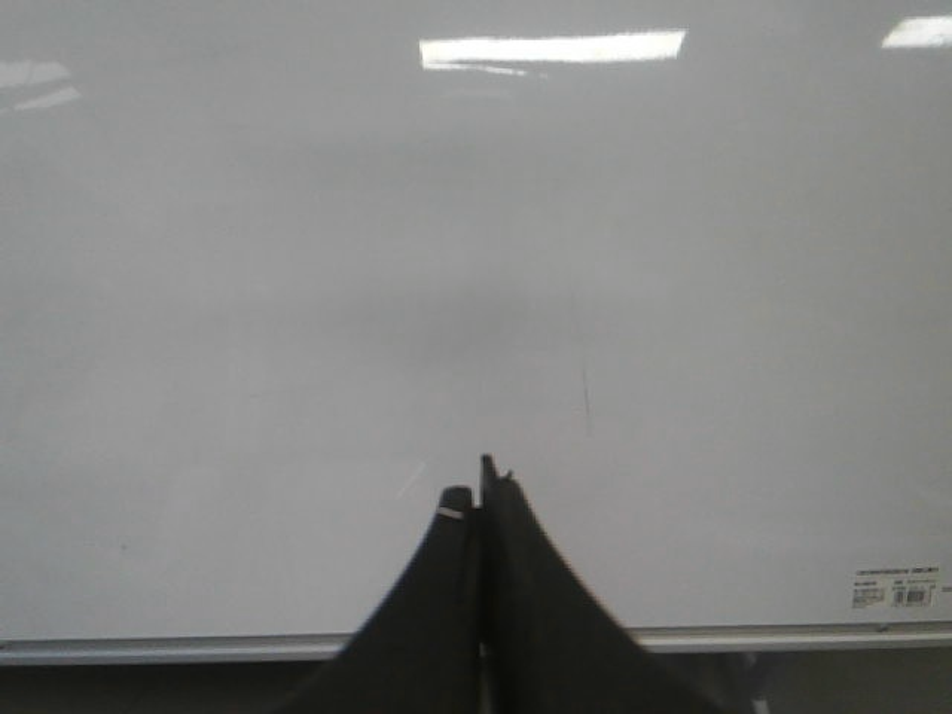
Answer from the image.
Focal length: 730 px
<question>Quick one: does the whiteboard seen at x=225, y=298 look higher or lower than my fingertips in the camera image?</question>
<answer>In the camera image, the whiteboard seen at x=225, y=298 appears higher than the fingertips.</answer>
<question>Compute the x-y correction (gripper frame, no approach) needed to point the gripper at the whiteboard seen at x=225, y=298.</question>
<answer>Shift 131 mm left and 41 mm down.</answer>
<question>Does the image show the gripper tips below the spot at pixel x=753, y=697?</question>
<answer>No.</answer>
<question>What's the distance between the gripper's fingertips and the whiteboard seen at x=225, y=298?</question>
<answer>My estimate: 294 mm.</answer>
